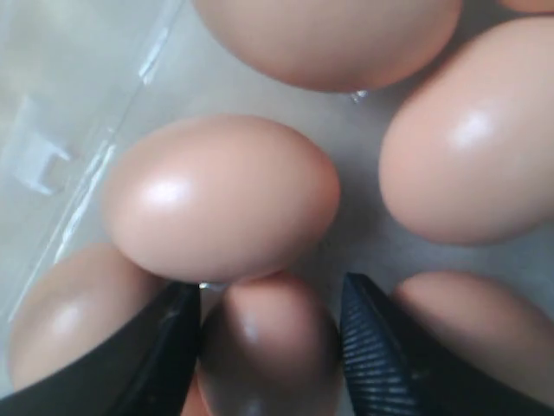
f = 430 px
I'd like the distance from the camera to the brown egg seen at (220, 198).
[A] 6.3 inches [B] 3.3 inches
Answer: B
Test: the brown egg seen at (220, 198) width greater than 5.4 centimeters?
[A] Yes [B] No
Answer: B
